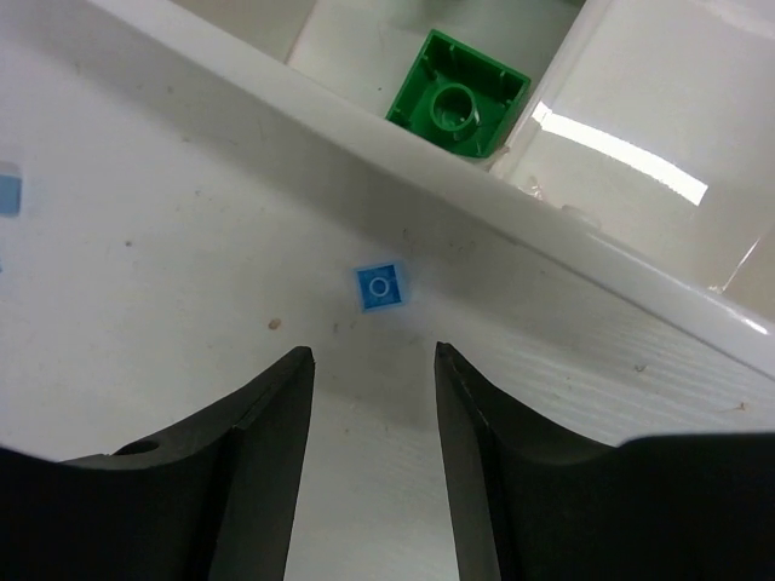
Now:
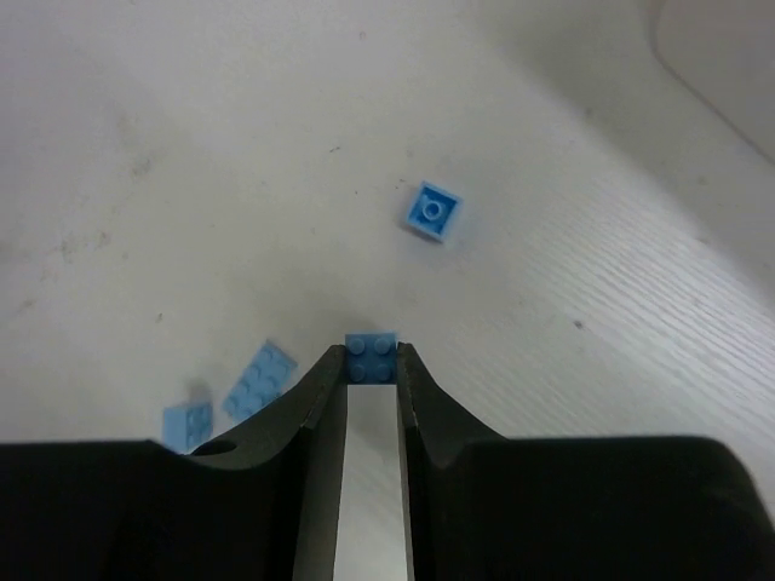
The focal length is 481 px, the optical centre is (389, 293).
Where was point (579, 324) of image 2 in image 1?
[127, 244]
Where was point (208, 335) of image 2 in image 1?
out of view
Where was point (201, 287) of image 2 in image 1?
out of view
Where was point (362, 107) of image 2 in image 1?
out of view
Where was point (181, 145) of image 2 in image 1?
out of view
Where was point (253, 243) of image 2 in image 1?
out of view
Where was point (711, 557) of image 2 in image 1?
on the gripper
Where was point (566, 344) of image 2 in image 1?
[124, 263]
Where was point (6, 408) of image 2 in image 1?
out of view
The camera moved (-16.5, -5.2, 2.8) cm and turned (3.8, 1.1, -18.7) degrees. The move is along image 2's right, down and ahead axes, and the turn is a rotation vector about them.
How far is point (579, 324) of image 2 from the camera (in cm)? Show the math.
Match in image 1: (127, 244)
Lens distortion: small
Without the rotation = (127, 244) rotated by (-3.8, -1.1, 18.7) degrees = (142, 192)
Shift in x = 142 - 579 = -437 px
Pixels from centre = 142 - 389 = -247 px
Depth = (focal length * move right - pixels from centre * move ahead) / shift = (481 * (-16.5) - (-247) * 2.8) / (-437) = (-7936.5 - (-691.6)) / (-437) = -7244.9 / (-437) = 16.6 cm
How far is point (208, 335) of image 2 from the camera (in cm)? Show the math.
Match in image 1: out of view, so can't triangulate
Estimated depth ~ 19.1 cm
